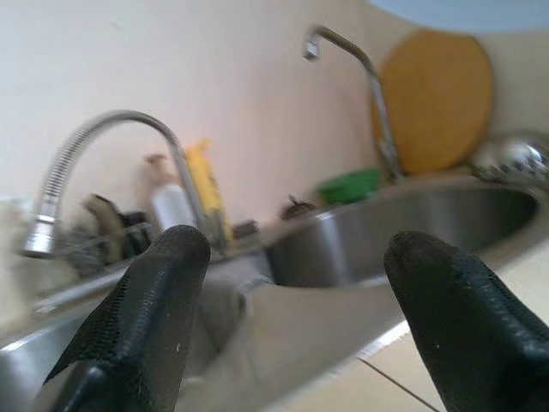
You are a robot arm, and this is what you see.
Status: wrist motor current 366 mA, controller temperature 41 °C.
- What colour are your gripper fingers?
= Your gripper fingers are black.
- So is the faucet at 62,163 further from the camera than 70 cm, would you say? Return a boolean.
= False
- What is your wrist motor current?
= 366 mA
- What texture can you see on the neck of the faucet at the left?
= Its neck has a ribbed, coiled texture.
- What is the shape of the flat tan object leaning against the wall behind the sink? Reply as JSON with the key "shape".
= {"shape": "round"}
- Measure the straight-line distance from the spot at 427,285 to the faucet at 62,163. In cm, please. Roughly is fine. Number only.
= 44
